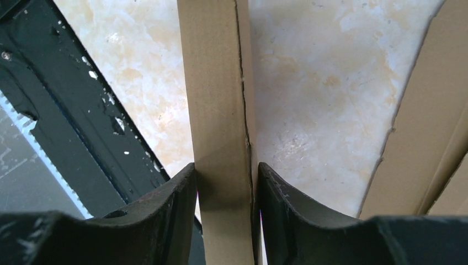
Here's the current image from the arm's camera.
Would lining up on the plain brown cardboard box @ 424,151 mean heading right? Yep
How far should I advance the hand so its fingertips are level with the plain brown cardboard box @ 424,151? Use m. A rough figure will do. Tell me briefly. Roughly 0.06 m ahead of the tips.
